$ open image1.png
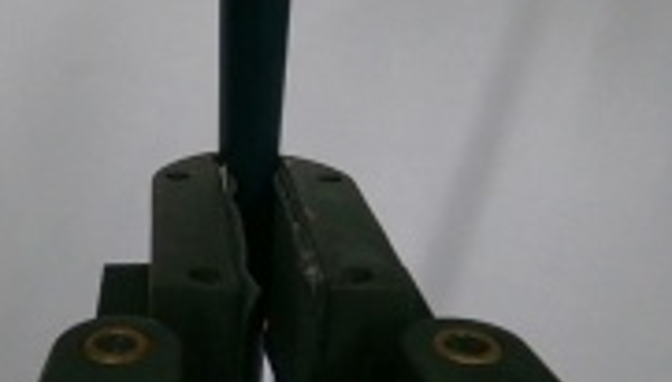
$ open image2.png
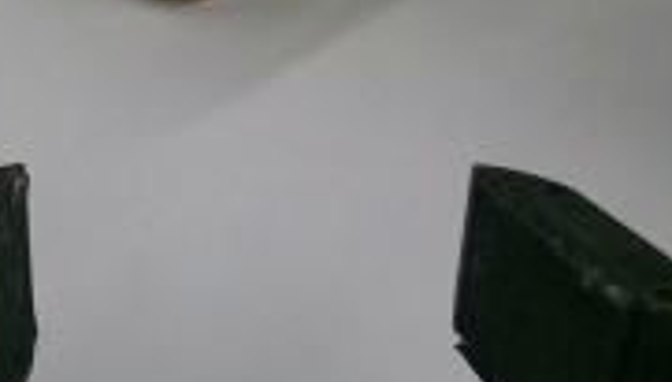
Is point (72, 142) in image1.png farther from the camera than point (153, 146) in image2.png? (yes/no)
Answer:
No
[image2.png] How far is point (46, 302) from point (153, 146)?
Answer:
2.7 inches
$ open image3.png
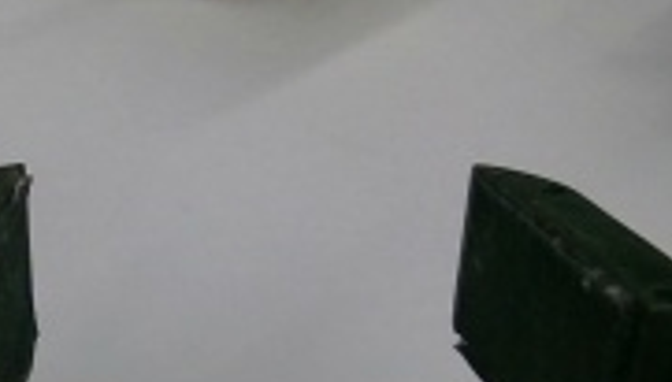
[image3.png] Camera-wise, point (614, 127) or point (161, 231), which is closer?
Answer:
Point (161, 231)
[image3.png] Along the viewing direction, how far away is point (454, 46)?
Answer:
12.5 inches
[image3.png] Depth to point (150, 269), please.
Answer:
8.3 inches
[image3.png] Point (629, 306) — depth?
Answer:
3.2 inches
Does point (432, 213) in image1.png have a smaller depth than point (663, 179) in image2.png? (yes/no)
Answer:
Yes
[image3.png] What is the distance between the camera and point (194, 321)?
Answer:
7.9 inches
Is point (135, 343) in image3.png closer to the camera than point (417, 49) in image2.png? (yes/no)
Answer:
Yes
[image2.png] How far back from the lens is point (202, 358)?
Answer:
7.8 inches
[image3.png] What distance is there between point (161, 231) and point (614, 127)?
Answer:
6.6 inches
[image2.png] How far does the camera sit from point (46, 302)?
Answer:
7.8 inches
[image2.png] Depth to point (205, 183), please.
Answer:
9.5 inches
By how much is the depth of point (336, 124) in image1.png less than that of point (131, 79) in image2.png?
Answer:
1.7 inches
